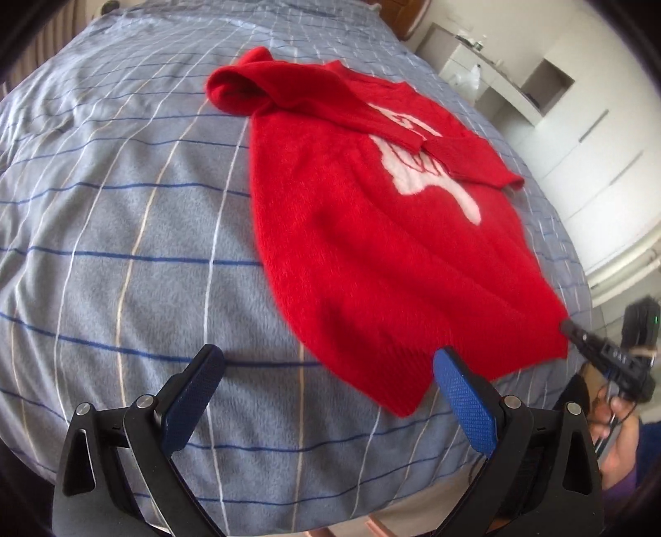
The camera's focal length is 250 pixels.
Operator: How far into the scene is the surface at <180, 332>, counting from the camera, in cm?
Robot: Approximately 11.2 centimetres.
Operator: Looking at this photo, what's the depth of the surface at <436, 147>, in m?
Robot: Approximately 0.269 metres.
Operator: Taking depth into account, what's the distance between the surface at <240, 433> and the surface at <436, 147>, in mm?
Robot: Approximately 344 millimetres.
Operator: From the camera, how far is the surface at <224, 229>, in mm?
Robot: Approximately 141 millimetres.
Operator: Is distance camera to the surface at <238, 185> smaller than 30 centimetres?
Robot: Yes.
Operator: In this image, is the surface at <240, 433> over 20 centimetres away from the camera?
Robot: No.
